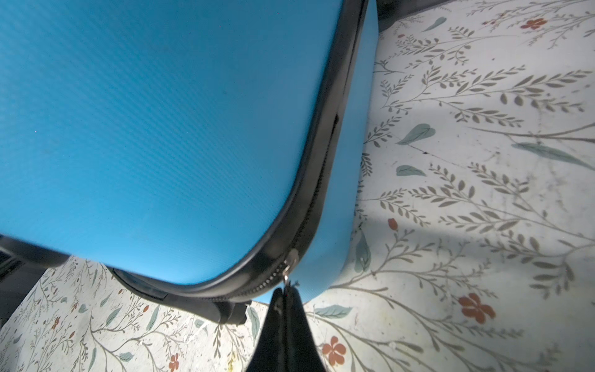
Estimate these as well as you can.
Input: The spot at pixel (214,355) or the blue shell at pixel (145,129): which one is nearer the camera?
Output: I'd say the blue shell at pixel (145,129).
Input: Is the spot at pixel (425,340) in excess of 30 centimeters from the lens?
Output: No
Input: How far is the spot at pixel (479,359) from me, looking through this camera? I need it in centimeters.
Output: Estimated at 11.1 centimeters.
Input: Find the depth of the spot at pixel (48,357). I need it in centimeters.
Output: The camera is 31.5 centimeters from the spot at pixel (48,357).
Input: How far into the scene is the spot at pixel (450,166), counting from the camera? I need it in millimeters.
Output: Looks like 167 millimeters.
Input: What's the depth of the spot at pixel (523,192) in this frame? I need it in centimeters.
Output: The camera is 13.6 centimeters from the spot at pixel (523,192).
